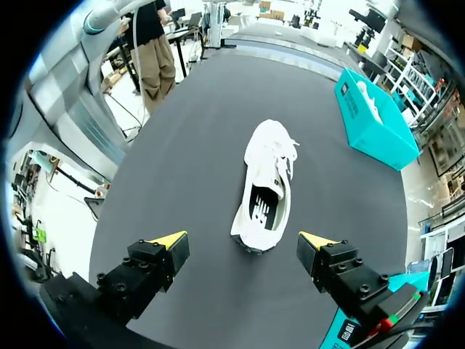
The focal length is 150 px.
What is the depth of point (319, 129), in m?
0.41
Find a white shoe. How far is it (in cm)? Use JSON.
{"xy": [262, 216], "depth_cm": 26.9}
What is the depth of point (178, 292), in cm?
22.5
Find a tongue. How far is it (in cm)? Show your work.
Location: (269, 178)
Edge pixels: (258, 172), (283, 186)
Apparent span = sqrt((283 - 258)^2 + (186 - 172)^2) = 29 px
Physical span ≈ 4.7 cm
Depth = focal length * physical span / apparent span = 150 * 4.7 / 29 = 24.3 cm
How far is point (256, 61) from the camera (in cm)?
59.7
